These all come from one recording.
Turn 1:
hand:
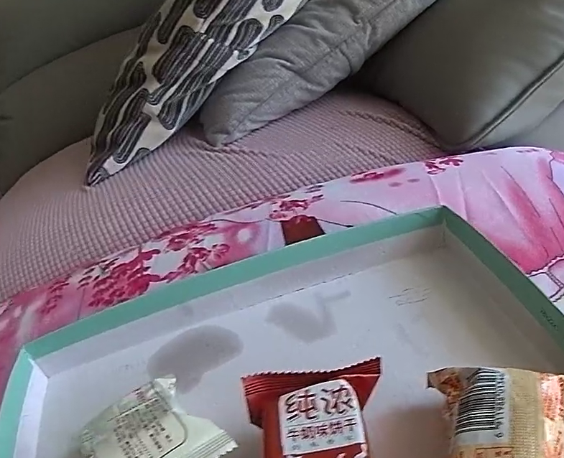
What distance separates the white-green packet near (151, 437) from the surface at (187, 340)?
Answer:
99 mm
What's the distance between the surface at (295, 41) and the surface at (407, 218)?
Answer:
322 mm
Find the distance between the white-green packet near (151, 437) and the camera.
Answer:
157 mm
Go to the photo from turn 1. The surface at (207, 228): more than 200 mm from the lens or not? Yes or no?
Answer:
yes
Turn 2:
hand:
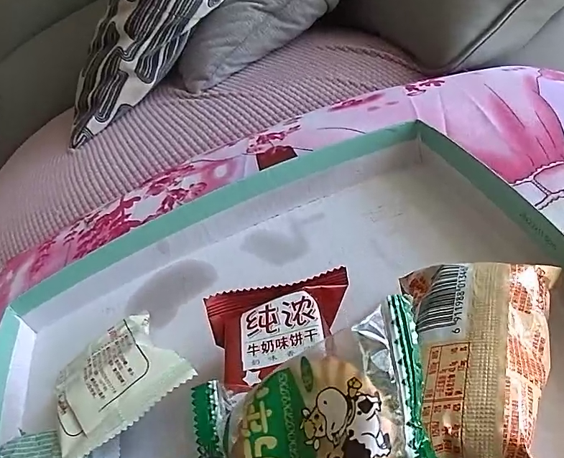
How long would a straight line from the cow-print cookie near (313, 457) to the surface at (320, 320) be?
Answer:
73 mm
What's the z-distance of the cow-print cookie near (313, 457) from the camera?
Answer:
93 mm
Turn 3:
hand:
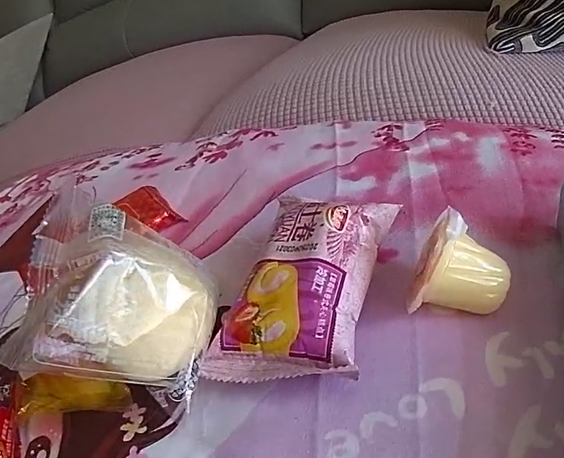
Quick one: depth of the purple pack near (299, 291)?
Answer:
168 mm
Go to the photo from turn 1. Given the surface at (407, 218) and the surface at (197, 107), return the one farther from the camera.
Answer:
the surface at (197, 107)
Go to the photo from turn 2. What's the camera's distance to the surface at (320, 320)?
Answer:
163 mm
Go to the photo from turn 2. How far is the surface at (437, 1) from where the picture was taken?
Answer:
410 mm
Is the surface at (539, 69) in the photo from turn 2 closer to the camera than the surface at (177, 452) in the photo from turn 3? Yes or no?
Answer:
no
